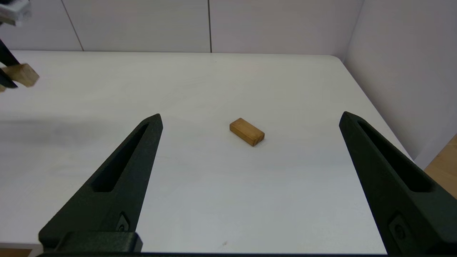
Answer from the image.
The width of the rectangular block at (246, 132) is 3.1 cm.
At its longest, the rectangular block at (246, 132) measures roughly 6.0 cm.
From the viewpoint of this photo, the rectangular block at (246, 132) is 39.6 cm away.
